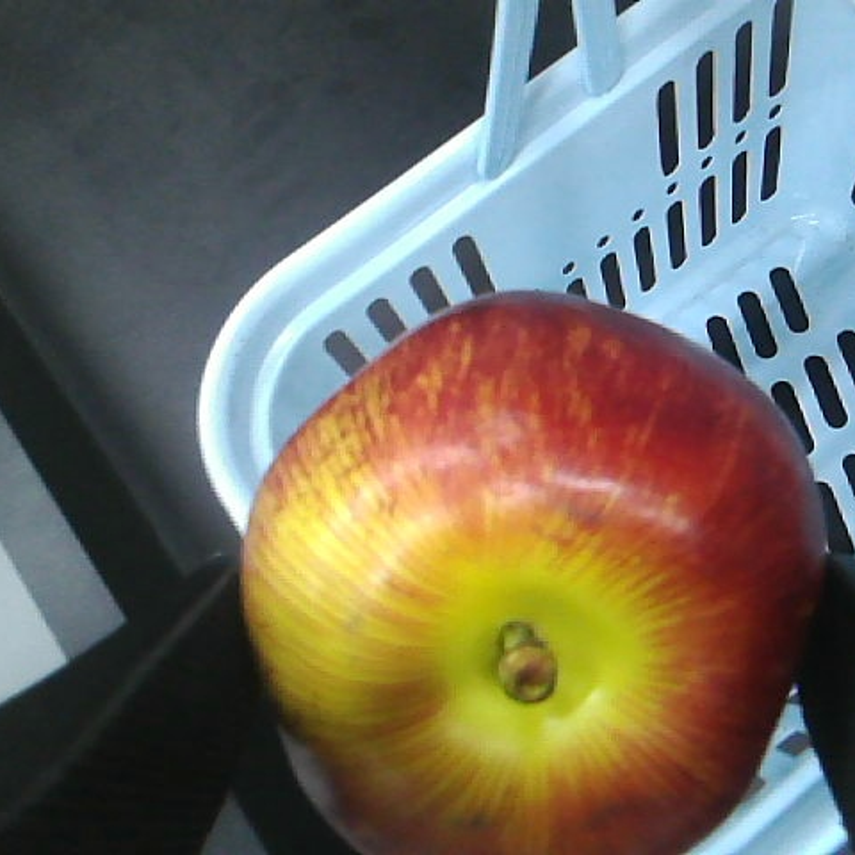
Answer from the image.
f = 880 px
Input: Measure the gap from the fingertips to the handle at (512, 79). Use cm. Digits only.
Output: 14.4
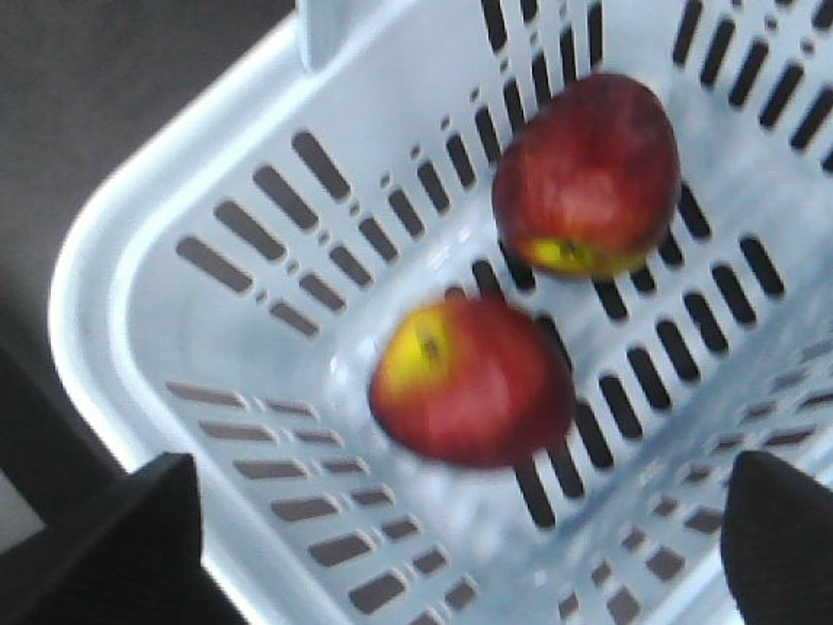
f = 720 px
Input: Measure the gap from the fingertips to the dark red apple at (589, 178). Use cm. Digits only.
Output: 17.4
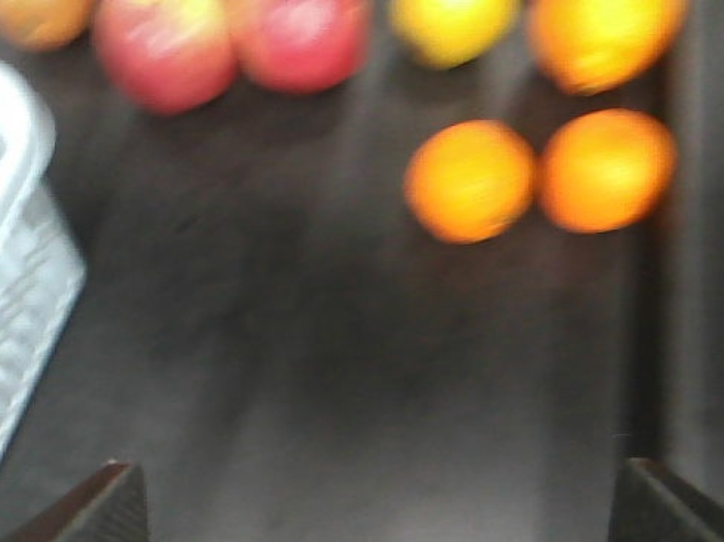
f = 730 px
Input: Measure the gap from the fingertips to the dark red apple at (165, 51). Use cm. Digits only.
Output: 44.4
